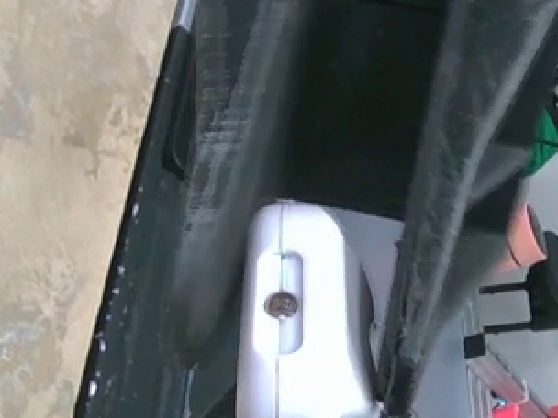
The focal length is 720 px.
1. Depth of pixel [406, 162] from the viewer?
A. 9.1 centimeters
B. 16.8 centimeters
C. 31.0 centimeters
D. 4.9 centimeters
B.
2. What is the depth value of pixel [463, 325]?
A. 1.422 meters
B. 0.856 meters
B.
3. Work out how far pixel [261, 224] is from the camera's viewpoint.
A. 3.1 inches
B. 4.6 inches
B.
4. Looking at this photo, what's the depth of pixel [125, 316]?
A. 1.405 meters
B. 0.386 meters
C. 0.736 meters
B.
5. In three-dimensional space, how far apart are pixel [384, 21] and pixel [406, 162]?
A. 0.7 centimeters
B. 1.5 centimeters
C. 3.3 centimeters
C.
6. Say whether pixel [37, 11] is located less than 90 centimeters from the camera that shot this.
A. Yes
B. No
A.
